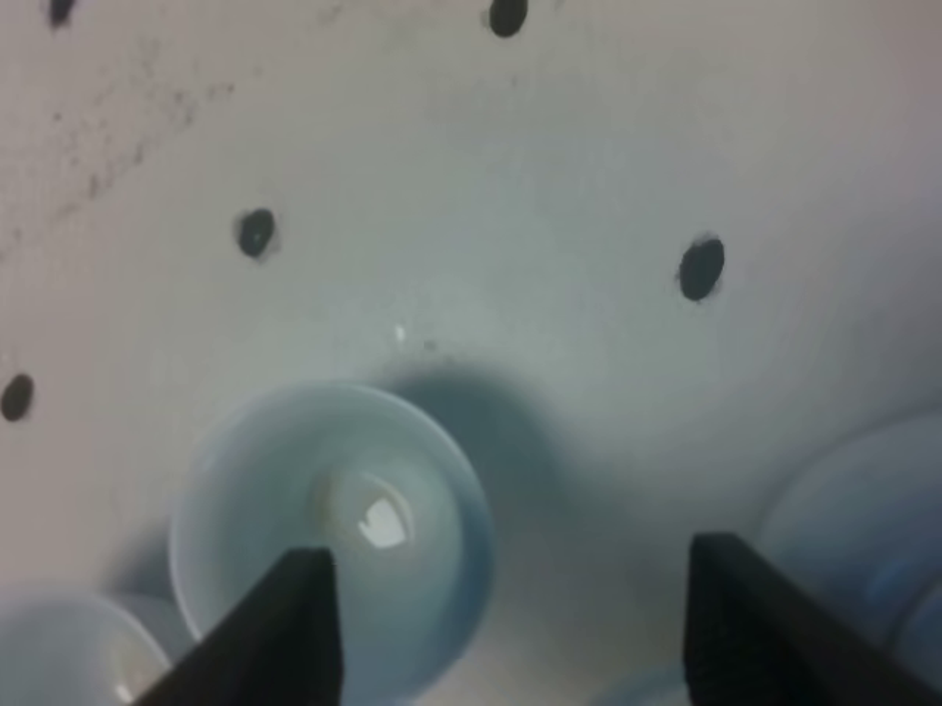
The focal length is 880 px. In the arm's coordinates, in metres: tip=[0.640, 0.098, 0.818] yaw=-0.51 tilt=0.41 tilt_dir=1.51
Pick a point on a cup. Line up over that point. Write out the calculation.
Cup: pixel (339, 466)
Spot straight below the gripper: (549, 496)
Offset right in the picture ≈ -0.042 m
Offset up in the picture ≈ 0.007 m
Picture right, in the arm's axes = (cos(yaw), sin(yaw)) = (cos(-0.51), sin(-0.51)) = (0.873, -0.488)
Picture up, in the arm's axes = (-sin(yaw), cos(yaw)) = (0.488, 0.873)
Move = offset right · picture right + offset up · picture up = -0.042 · (0.873, -0.488) + 0.007 · (0.488, 0.873) = (-0.033, 0.027) m
Target = tip + move = (0.640, 0.098) + (-0.033, 0.027) = (0.607, 0.125) m
Distance to move = √((-0.033)² + 0.027²) = 0.043 m
Lined up already (within 0.02 m)? 0.043 ≥ 0.02, so no
